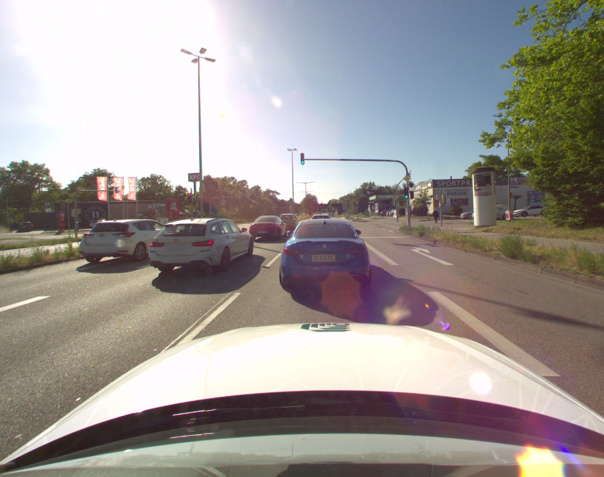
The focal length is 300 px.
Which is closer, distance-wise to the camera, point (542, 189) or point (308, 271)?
point (308, 271)

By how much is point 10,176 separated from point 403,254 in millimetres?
98690

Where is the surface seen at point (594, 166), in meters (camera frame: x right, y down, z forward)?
(11.99, -2.90, 11.16)

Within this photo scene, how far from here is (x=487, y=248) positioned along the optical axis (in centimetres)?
1027

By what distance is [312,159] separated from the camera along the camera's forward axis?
2204 cm

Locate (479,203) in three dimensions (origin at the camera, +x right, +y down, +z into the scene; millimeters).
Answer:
(12045, -2341, 19180)

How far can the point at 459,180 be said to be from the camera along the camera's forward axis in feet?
164

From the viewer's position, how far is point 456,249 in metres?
12.0

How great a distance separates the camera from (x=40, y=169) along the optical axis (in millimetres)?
79534

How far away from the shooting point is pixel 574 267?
6.56 metres

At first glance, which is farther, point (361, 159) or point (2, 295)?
point (361, 159)

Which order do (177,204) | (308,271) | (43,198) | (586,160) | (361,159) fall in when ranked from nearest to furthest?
(308,271) → (586,160) → (361,159) → (177,204) → (43,198)

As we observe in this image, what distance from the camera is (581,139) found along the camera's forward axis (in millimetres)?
10788

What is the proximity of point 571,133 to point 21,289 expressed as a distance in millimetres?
20371

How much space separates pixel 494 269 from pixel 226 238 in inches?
289

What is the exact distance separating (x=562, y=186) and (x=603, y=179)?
4.63 feet

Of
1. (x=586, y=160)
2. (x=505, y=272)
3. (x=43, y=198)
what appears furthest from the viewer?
(x=43, y=198)

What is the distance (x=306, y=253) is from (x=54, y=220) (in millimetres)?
76361

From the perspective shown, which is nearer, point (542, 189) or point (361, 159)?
point (542, 189)

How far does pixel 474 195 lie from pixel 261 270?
17.6 meters

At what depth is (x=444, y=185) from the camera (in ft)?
164

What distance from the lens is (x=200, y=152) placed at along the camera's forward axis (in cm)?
2376

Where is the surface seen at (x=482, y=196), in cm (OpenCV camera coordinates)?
(1211, -276, 1898)
